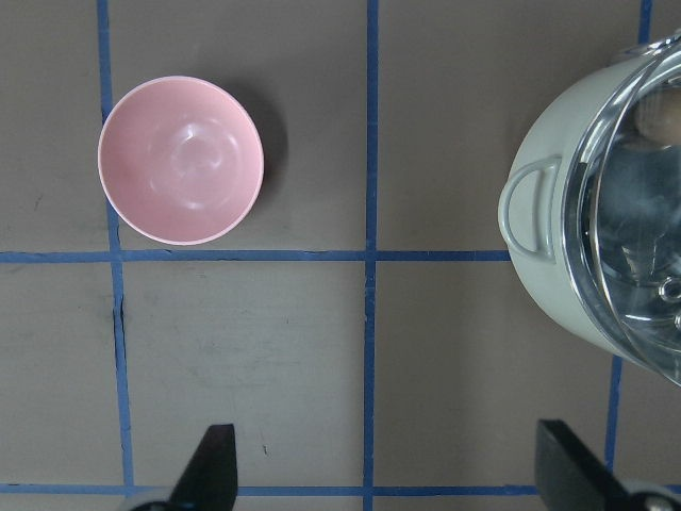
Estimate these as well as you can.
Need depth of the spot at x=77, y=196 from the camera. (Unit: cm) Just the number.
45.7
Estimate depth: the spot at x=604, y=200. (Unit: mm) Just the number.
416
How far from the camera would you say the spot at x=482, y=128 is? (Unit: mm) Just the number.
447
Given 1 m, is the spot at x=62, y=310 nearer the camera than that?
Yes.
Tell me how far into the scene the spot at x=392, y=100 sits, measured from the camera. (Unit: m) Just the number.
0.444
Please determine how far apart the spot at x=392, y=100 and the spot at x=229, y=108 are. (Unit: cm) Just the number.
14.5
